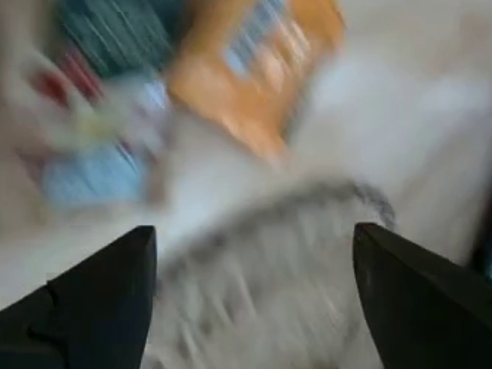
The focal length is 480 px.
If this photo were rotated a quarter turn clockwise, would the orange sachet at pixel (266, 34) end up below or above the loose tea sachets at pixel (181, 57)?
below
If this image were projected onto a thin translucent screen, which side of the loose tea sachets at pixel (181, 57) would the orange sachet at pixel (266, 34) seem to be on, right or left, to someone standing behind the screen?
left
